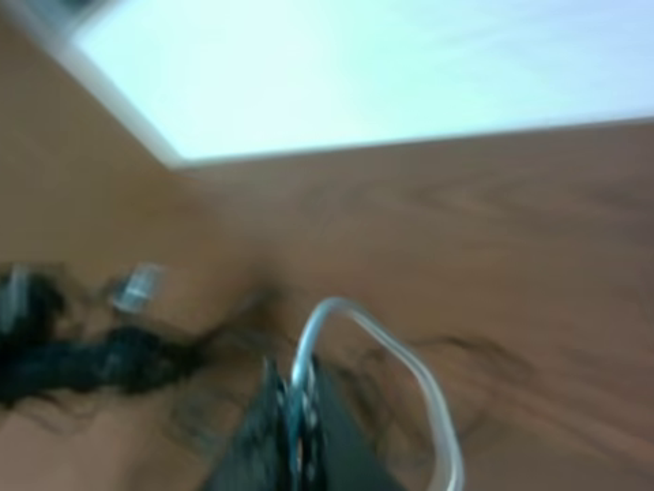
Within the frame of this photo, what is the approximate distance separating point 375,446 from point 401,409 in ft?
0.134

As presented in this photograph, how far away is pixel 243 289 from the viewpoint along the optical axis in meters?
0.636

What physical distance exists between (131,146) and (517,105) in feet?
2.704

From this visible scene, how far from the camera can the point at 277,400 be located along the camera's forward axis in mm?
77

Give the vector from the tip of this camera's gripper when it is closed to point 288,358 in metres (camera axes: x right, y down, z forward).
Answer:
(-0.037, 0.098, 0.427)

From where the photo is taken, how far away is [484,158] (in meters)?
0.553

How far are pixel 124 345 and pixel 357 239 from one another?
1.007ft

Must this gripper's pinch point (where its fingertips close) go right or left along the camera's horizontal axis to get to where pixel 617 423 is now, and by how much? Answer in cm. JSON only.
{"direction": "right", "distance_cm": 21.7}

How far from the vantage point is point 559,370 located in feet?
1.235

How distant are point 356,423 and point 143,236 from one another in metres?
0.659

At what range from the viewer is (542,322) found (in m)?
0.404

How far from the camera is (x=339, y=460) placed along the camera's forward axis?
0.194 feet

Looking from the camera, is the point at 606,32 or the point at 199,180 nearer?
the point at 606,32

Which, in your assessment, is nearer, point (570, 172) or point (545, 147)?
point (570, 172)

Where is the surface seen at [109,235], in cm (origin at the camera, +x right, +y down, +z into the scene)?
(-50.7, -2.4, 98.5)

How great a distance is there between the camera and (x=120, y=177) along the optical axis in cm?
99.1

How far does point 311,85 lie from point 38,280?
17.50 inches

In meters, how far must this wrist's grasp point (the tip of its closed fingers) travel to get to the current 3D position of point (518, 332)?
0.365

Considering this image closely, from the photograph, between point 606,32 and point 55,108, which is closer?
point 606,32

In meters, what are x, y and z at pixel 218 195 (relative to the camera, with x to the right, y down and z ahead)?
(-0.211, -0.096, 0.840)

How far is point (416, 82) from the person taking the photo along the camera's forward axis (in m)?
0.567

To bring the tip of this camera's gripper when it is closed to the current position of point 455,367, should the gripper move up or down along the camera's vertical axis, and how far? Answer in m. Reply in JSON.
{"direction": "down", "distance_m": 0.077}

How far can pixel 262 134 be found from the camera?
31.45 inches

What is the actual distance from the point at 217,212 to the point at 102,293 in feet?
0.973

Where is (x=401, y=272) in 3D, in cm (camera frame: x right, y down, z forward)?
(8.3, 3.0, 51.5)

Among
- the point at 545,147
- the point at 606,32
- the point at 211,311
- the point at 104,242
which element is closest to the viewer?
the point at 606,32

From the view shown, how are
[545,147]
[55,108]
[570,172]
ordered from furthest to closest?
1. [55,108]
2. [545,147]
3. [570,172]
